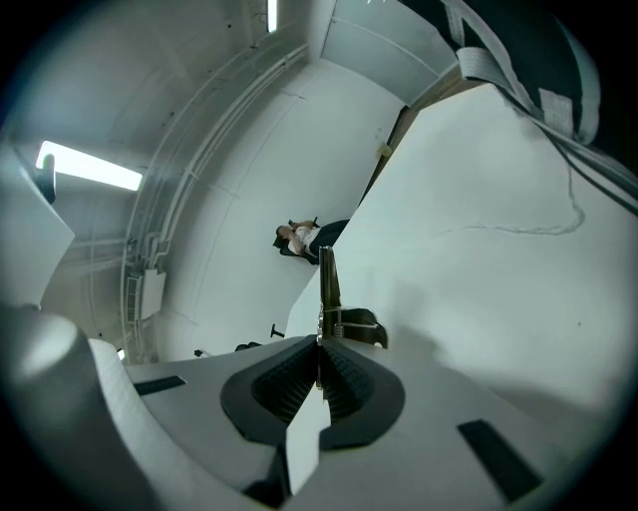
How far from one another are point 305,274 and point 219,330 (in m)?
1.94

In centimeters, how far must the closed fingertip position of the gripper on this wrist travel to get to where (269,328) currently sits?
283.9

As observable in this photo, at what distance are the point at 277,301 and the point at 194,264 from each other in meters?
1.60

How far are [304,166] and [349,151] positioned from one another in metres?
0.93

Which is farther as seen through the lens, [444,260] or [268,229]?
[268,229]

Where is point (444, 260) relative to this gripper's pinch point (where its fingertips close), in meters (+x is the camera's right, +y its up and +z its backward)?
(0.151, 0.049, -0.038)

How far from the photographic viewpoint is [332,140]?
92.92 inches

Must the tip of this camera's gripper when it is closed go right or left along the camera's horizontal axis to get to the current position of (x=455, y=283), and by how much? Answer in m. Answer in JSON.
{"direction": "right", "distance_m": 0.146}

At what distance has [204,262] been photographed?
7.195 feet

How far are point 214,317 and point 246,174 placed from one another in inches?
101.71

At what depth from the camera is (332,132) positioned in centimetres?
233.6

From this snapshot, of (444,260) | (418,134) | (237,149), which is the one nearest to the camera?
(444,260)

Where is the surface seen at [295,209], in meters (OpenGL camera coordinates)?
(-0.392, 0.805, -2.395)

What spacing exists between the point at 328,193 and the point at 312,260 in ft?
4.01

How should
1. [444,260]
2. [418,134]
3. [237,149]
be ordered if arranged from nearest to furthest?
[444,260], [418,134], [237,149]

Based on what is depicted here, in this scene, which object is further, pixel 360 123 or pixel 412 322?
pixel 360 123

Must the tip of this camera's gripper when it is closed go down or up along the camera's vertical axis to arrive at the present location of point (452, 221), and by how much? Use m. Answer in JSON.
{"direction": "up", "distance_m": 0.099}

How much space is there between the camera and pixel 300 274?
252.1cm

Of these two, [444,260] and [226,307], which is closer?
[444,260]

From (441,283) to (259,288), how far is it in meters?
2.59

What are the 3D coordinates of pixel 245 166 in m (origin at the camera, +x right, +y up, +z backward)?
(-1.244, 1.551, -2.163)

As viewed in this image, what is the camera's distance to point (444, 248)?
0.15 m

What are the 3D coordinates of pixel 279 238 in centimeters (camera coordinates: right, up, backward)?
(-62.1, 31.0, -229.6)

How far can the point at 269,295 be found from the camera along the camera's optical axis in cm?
245.1

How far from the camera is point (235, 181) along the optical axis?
85.18 inches

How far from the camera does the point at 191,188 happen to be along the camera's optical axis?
5.724 feet

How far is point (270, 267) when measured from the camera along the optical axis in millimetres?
2413
